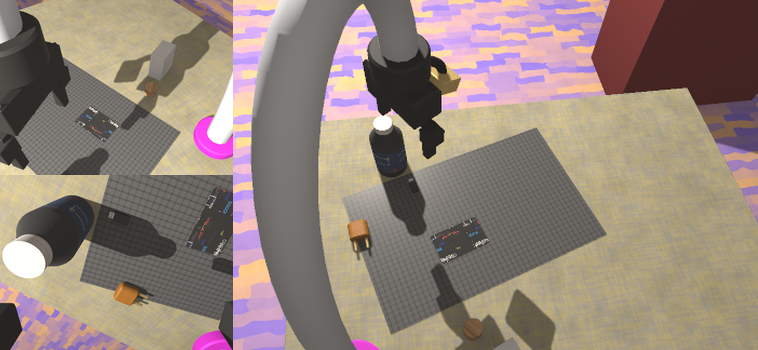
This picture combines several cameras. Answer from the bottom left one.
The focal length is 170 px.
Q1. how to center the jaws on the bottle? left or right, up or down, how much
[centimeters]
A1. Left by 5.6 centimeters and up by 1.5 centimeters.

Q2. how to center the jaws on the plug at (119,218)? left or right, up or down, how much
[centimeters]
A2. Left by 0.1 centimeters and up by 0.6 centimeters.

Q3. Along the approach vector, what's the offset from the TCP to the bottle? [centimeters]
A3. Approximately 6.5 centimeters.

